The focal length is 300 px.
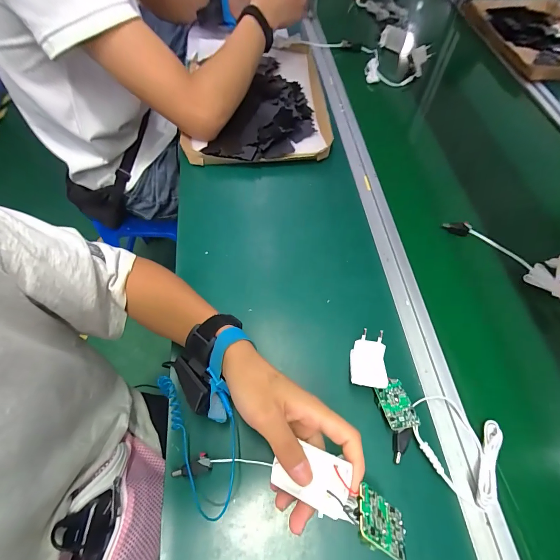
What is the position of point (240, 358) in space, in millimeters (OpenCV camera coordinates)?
(-35, 72, 263)

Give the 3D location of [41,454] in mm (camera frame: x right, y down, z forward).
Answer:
(-217, 160, 264)

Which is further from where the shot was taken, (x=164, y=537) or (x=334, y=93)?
(x=334, y=93)

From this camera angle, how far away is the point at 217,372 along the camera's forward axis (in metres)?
0.278

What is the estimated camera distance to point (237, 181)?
1.782ft

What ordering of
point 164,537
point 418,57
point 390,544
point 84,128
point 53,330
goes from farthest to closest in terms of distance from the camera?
point 418,57, point 84,128, point 53,330, point 164,537, point 390,544

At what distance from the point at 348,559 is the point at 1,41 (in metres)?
0.871

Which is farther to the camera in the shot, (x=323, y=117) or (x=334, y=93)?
(x=334, y=93)

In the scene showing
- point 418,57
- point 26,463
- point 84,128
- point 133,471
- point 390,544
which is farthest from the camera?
point 418,57

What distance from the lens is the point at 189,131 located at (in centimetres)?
55.8

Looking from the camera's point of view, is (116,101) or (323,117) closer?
(323,117)

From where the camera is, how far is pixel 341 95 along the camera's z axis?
673 millimetres

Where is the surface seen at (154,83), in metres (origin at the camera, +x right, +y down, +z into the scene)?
(-0.191, -0.297, 0.491)

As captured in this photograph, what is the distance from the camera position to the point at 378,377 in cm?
31.7

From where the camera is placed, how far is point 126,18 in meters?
0.470

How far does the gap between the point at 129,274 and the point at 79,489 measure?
0.797 ft

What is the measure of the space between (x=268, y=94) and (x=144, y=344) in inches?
35.70

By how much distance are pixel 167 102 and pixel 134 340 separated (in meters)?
0.848

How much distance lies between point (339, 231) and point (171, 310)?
298 millimetres

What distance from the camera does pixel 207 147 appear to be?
0.576 m

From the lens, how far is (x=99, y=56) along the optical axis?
488 millimetres

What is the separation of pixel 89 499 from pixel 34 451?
0.105 meters

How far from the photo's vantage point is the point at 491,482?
11.02 inches
